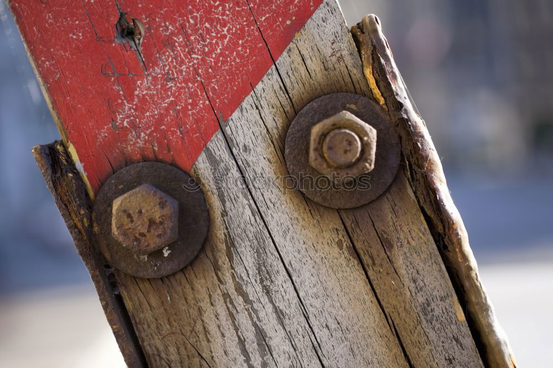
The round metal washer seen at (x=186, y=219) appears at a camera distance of 24.3 centimetres.
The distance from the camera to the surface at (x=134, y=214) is 23.5 centimetres.
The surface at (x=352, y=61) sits 24.3 centimetres from the camera.
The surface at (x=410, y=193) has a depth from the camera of 24.3 centimetres.
